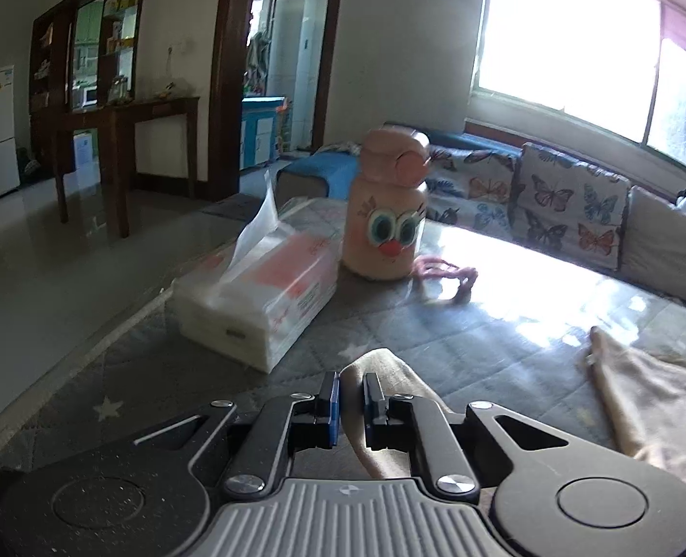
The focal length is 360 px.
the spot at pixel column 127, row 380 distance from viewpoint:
21.7 centimetres.
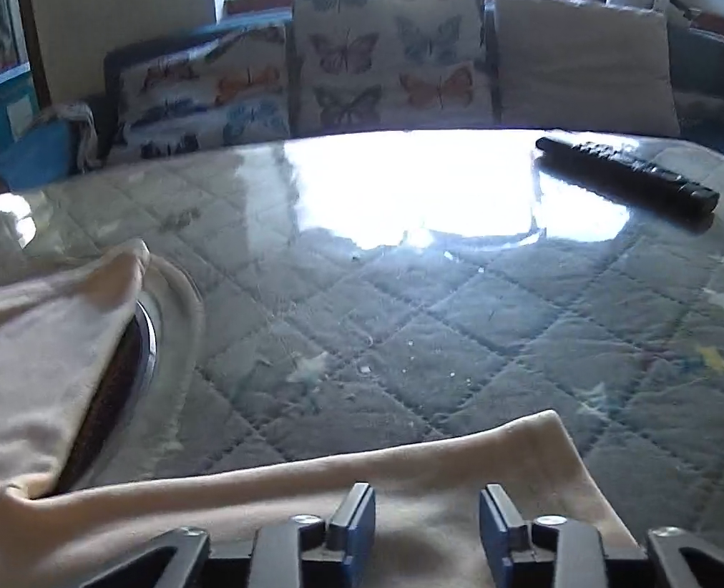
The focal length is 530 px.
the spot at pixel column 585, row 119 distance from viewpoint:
150.5 centimetres.
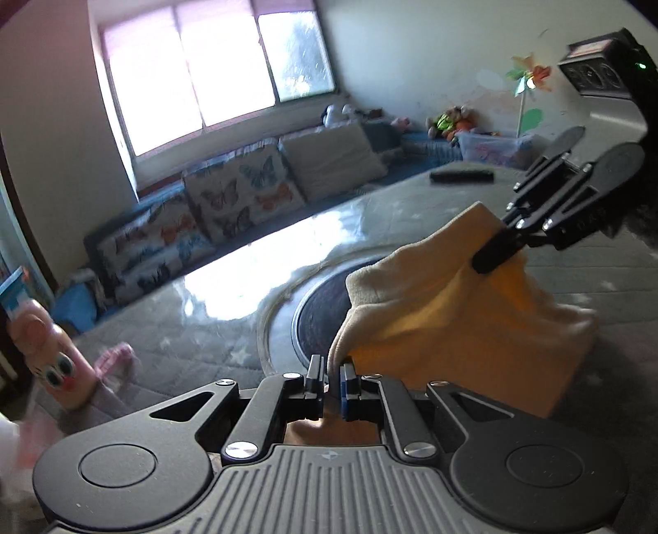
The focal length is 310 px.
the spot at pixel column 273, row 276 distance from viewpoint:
45.2 centimetres.
